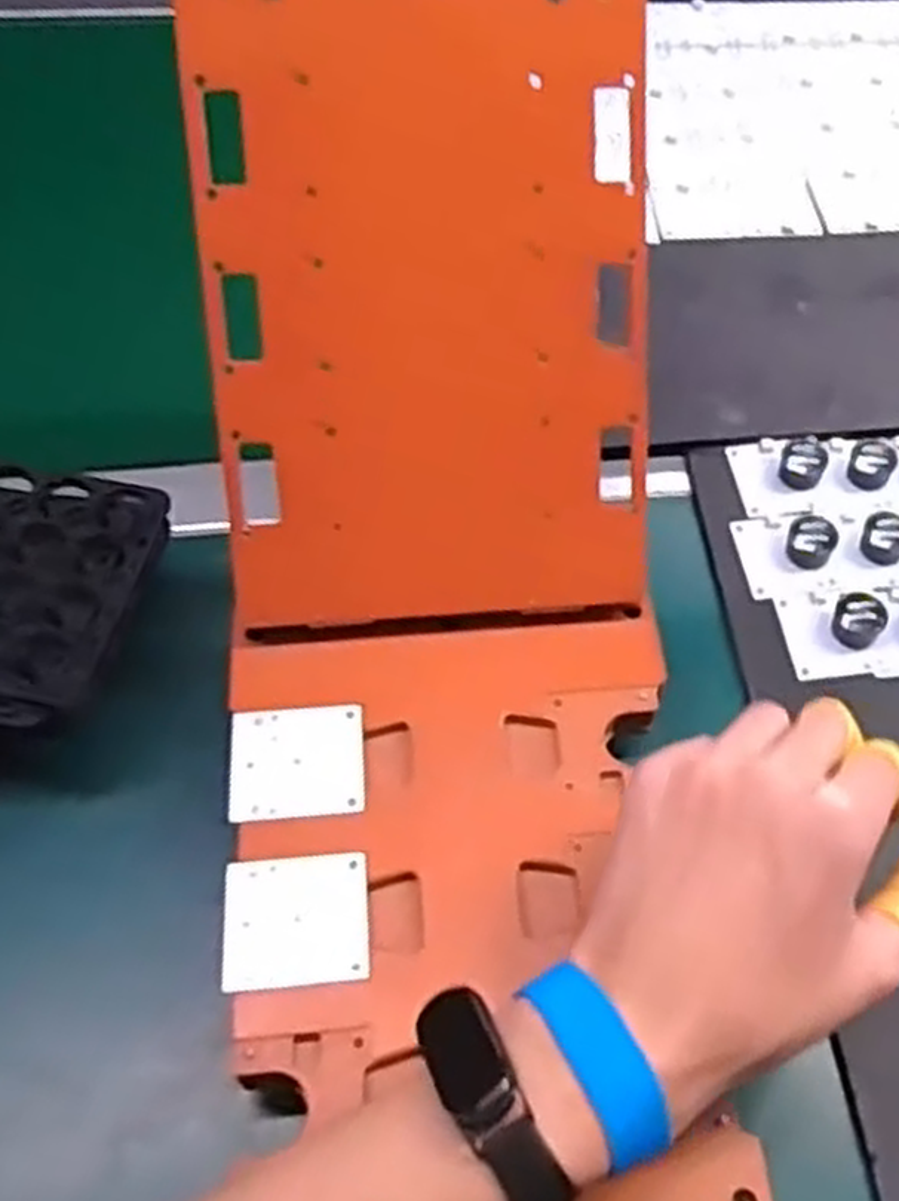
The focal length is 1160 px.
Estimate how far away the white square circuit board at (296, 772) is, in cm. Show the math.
Opposite edges: (229, 765), (364, 765)
True size ≈ 5.1 cm
Size in the image = 364 - 229 = 135 px
Distance from the camera = focal length · true size / size in the image = 1160 · 5.1 / 135 = 43.8 cm
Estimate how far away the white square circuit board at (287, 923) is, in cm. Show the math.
Opposite edges: (222, 923), (369, 923)
True size ≈ 5.1 cm
Size in the image = 369 - 222 = 147 px
Distance from the camera = focal length · true size / size in the image = 1160 · 5.1 / 147 = 40.2 cm
